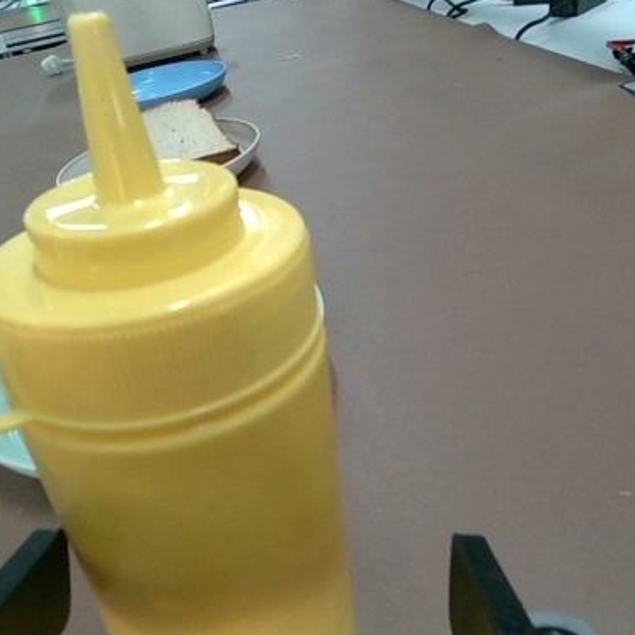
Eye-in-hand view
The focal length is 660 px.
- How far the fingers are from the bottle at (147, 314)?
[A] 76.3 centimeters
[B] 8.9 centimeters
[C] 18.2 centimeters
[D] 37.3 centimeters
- B
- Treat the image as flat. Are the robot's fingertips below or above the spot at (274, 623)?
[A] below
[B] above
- B
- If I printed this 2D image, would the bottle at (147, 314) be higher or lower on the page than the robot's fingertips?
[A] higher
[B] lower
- A
